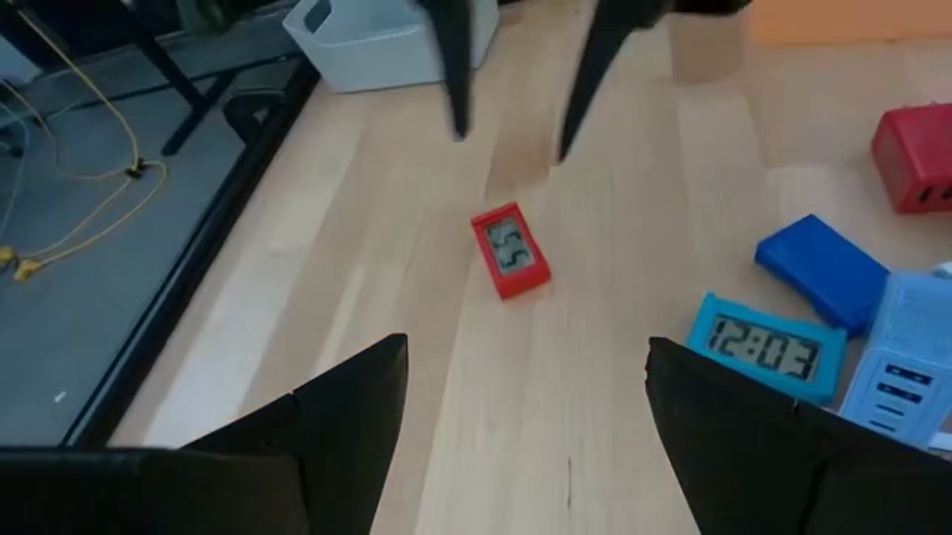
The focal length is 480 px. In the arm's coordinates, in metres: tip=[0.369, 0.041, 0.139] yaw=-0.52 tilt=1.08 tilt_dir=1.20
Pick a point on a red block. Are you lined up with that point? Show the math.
Red block: pixel (914, 134)
Where the gripper would land if lowered straight down: (592, 517)
Gap right in the image ≈ 0.199 m
Gap up in the image ≈ 0.166 m
Image right, in the arm's axes = (cos(yaw), sin(yaw)) = (cos(-0.52), sin(-0.52)) = (0.868, -0.497)
Image up, in the arm's axes = (-sin(yaw), cos(yaw)) = (0.497, 0.868)
Move = gap right × image right + gap up × image up = 0.199 × (0.868, -0.497) + 0.166 × (0.497, 0.868) = (0.255, 0.045) m
New position = tip + move = (0.369, 0.041) + (0.255, 0.045) = (0.624, 0.086) m
Distance to move = √(0.255² + 0.045²) = 0.259 m
Lined up (within 0.02 m)? 0.259 ≥ 0.02, so no
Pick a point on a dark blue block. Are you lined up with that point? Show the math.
Dark blue block: pixel (808, 254)
Where the gripper would land if lowered straight down: (592, 517)
Gap right in the image ≈ 0.129 m
Gap up in the image ≈ 0.109 m
Image right, in the arm's axes = (cos(yaw), sin(yaw)) = (cos(-0.52), sin(-0.52)) = (0.868, -0.497)
Image up, in the arm's axes = (-sin(yaw), cos(yaw)) = (0.497, 0.868)
Move = gap right × image right + gap up × image up = 0.129 × (0.868, -0.497) + 0.109 × (0.497, 0.868) = (0.166, 0.030) m
New position = tip + move = (0.369, 0.041) + (0.166, 0.030) = (0.535, 0.071) m
Distance to move = √(0.166² + 0.030²) = 0.169 m
Lined up (within 0.02 m)? 0.169 ≥ 0.02, so no
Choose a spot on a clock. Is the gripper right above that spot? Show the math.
Clock: pixel (784, 351)
Where the gripper would land if lowered straight down: (592, 517)
Gap right in the image ≈ 0.100 m
Gap up in the image ≈ 0.061 m
Image right, in the arm's axes = (cos(yaw), sin(yaw)) = (cos(-0.52), sin(-0.52)) = (0.868, -0.497)
Image up, in the arm's axes = (-sin(yaw), cos(yaw)) = (0.497, 0.868)
Move = gap right × image right + gap up × image up = 0.100 × (0.868, -0.497) + 0.061 × (0.497, 0.868) = (0.117, 0.003) m
New position = tip + move = (0.369, 0.041) + (0.117, 0.003) = (0.486, 0.044) m
Distance to move = √(0.117² + 0.003²) = 0.117 m
Lined up (within 0.02 m)? 0.117 ≥ 0.02, so no
